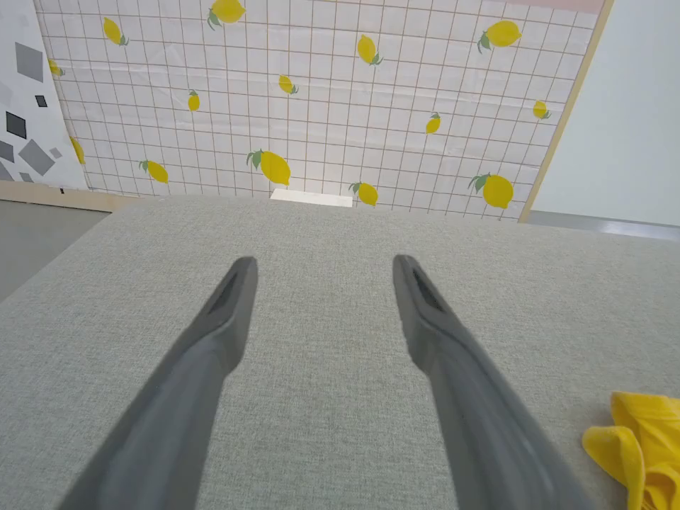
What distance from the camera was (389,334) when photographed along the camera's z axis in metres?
0.248

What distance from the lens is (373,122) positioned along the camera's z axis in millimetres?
818

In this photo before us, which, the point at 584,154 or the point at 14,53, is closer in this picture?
the point at 14,53

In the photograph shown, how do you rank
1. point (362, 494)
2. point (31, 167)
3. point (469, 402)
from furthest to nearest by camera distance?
point (31, 167) → point (362, 494) → point (469, 402)

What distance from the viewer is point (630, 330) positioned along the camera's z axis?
0.897ft

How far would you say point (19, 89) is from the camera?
2.443 feet

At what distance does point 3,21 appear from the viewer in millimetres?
656

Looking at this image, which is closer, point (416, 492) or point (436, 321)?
point (436, 321)

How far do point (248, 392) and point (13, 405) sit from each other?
140 millimetres

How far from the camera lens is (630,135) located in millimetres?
944

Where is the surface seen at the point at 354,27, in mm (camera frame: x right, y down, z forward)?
(32, -478, 705)

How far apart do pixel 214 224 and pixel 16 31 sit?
32.35 inches

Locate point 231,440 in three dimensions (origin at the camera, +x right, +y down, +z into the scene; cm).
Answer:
(-5.8, 9.9, 18.1)

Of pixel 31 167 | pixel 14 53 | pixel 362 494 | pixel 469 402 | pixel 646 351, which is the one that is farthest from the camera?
pixel 31 167

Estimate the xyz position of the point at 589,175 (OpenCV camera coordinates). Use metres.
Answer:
(0.716, -0.229, 1.013)

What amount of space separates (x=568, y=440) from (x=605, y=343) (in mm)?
98

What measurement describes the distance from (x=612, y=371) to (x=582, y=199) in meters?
1.017

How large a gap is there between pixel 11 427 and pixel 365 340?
217 millimetres

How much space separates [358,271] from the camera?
0.306 m

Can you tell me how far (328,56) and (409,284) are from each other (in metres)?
0.782

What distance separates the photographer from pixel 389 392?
212 millimetres

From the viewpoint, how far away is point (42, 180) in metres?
0.901

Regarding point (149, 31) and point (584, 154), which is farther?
point (584, 154)
